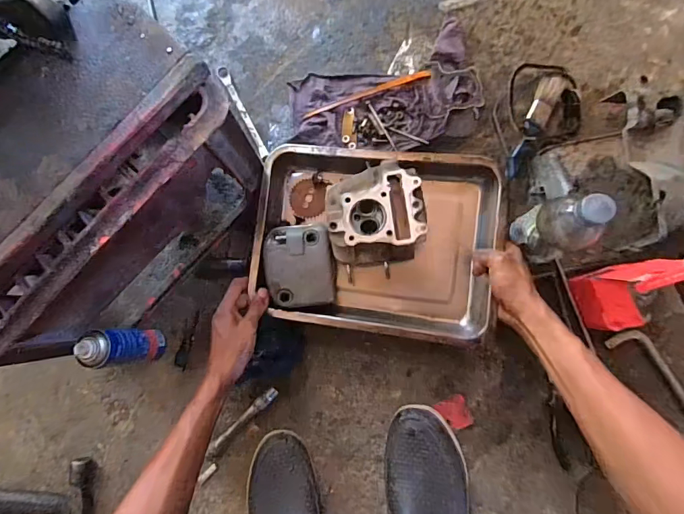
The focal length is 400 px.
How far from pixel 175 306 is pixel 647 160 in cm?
75.7

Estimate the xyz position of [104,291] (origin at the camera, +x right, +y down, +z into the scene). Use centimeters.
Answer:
(-30.8, 4.4, 49.1)

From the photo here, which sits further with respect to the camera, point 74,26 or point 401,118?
point 401,118

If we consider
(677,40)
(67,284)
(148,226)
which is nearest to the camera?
(67,284)

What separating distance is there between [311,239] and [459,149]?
0.996 ft

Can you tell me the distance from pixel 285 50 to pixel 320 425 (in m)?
0.66

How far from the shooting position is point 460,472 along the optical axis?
23.42 inches

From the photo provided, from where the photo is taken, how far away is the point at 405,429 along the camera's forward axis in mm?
599

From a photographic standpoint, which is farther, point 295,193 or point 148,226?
point 295,193

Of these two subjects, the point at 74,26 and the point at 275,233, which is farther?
the point at 275,233

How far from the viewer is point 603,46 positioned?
2.320ft

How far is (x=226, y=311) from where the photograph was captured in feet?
1.85

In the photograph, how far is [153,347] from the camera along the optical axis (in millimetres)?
609

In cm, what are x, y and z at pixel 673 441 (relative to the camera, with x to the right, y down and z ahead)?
(29.8, 16.7, 41.4)

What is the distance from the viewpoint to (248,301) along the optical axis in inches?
23.72

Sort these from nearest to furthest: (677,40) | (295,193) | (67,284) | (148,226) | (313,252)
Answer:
1. (67,284)
2. (148,226)
3. (313,252)
4. (295,193)
5. (677,40)

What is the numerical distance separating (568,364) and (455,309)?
0.534ft

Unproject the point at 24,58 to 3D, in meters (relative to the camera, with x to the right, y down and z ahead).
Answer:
(-0.355, -0.222, 0.404)

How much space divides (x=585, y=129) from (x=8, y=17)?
83.3cm

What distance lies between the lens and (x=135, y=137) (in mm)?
396

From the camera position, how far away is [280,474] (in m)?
0.58

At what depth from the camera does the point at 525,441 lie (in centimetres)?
64.5

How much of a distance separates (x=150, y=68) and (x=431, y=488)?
63.2 cm
